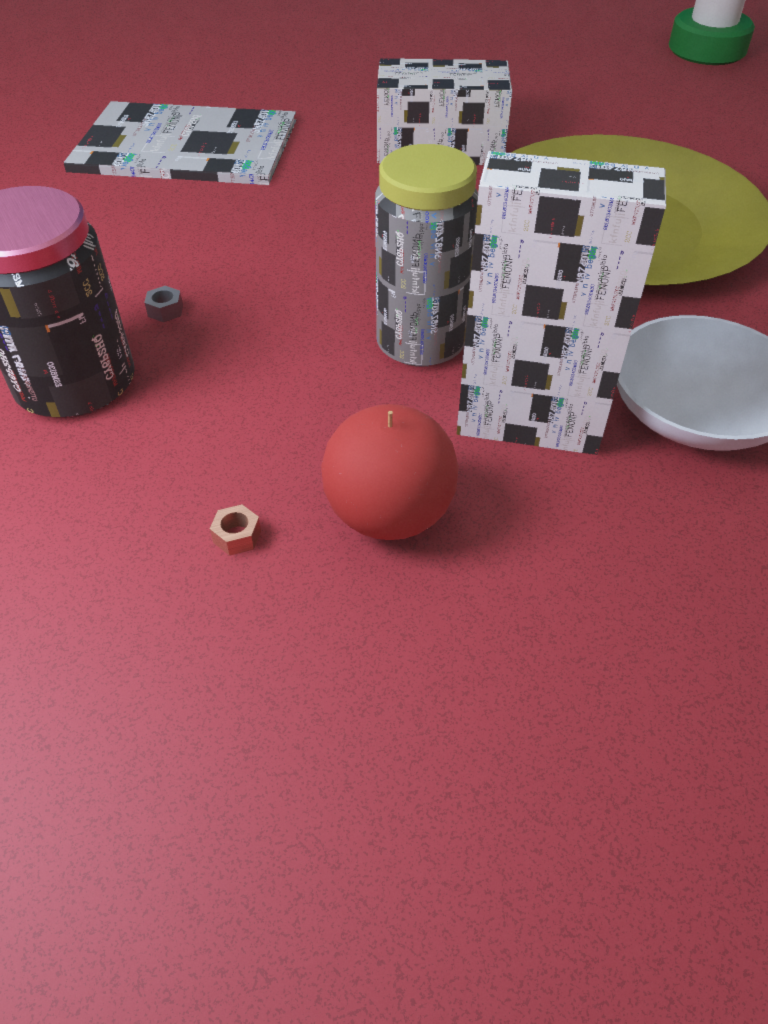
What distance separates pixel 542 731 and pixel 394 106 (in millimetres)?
602

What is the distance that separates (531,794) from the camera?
401 mm

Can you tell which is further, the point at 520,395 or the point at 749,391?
the point at 749,391

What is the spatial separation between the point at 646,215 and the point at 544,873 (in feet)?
1.061

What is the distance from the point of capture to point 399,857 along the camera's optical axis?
38.2 cm

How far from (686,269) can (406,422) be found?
1.132ft

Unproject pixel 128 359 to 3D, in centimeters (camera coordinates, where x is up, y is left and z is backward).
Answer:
(10.7, 17.9, -58.3)

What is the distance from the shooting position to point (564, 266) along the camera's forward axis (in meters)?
0.453

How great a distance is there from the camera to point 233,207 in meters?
0.758

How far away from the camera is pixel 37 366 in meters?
0.533

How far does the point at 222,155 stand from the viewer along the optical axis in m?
0.804

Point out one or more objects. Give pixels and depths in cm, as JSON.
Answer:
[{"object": "box", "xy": [443, 105], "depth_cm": 76.7}, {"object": "nut", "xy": [231, 521], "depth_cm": 50.6}]

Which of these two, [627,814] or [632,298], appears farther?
[632,298]

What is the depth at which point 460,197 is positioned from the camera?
0.514 metres

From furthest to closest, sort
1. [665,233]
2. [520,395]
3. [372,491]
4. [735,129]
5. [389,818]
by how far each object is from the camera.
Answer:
[735,129]
[665,233]
[520,395]
[372,491]
[389,818]

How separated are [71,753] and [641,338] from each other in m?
0.453

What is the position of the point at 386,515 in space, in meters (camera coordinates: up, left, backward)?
(-0.002, -0.001, -0.459)

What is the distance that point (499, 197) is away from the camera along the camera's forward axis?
431 millimetres
